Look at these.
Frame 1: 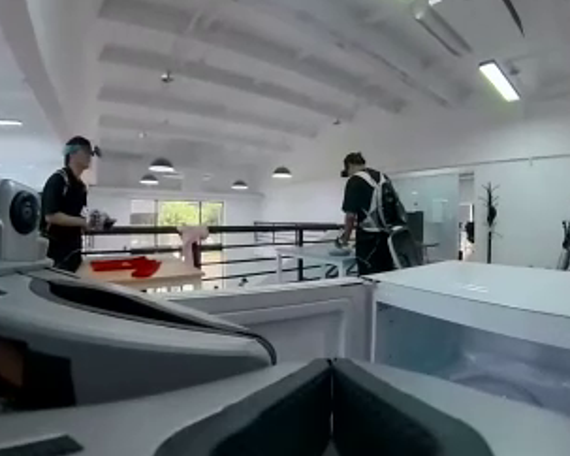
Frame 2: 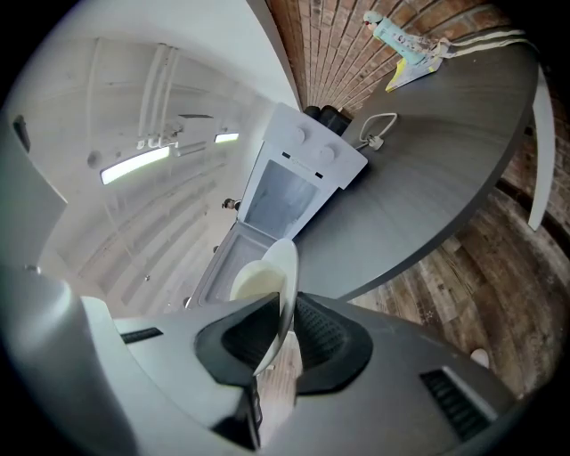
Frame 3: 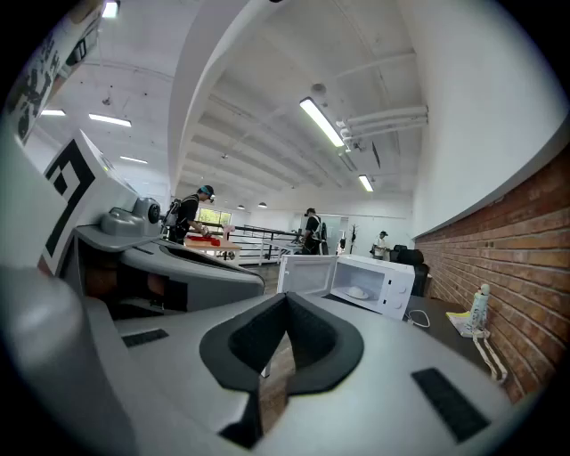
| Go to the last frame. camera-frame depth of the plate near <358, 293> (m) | 0.66 |
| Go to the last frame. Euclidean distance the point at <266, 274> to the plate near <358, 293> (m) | 2.66 |
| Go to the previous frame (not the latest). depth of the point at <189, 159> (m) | 2.91 |
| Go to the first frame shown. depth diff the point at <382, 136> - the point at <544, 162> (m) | 2.24 |
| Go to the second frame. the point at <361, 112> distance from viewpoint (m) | 0.52 |
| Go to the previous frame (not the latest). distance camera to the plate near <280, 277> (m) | 0.12 |
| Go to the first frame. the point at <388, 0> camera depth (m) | 2.38 |
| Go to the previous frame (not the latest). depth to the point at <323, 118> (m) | 1.14 |
